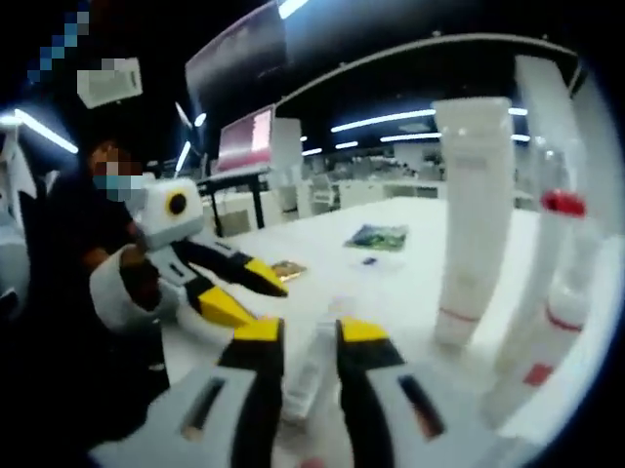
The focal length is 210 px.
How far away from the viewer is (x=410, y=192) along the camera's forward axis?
9.335 feet

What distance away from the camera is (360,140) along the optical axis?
4.924m

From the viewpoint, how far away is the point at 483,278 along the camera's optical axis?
0.096 metres

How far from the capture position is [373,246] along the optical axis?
1.238ft

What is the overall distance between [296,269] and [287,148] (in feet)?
15.741

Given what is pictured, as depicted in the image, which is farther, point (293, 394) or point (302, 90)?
point (302, 90)

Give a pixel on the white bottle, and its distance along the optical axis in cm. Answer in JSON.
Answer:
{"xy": [312, 366], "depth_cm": 13.4}

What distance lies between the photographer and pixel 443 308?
0.406 ft

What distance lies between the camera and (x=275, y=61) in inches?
19.93

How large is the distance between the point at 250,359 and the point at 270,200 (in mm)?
2121

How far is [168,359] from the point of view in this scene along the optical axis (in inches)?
5.03

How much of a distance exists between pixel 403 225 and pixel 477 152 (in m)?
0.423

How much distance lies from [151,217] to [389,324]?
0.250m

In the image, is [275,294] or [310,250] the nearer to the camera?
[275,294]

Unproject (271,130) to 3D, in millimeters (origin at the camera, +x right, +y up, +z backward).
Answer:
(-140, 362, -660)

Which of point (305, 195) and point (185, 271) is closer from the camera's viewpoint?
point (185, 271)

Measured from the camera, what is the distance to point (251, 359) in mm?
67

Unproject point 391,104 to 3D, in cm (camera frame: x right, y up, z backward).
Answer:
(178.8, 283.7, -369.6)
